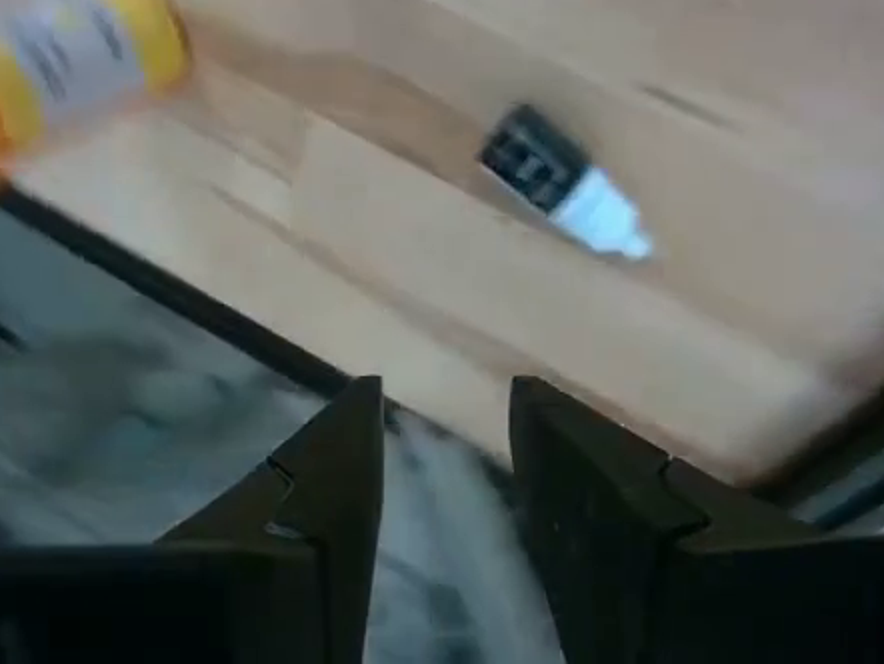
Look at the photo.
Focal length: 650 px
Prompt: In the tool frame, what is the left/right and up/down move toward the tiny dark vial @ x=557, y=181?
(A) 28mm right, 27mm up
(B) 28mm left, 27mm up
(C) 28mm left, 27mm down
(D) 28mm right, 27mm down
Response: (A) 28mm right, 27mm up

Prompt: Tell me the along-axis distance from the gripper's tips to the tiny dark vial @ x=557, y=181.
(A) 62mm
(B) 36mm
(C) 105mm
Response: (A) 62mm

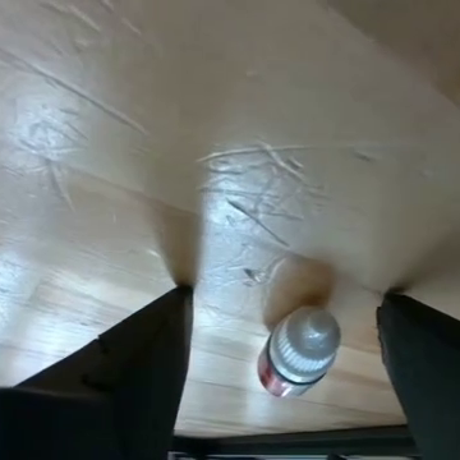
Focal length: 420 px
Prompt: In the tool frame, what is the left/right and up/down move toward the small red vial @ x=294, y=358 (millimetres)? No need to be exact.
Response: 2mm right, 12mm down

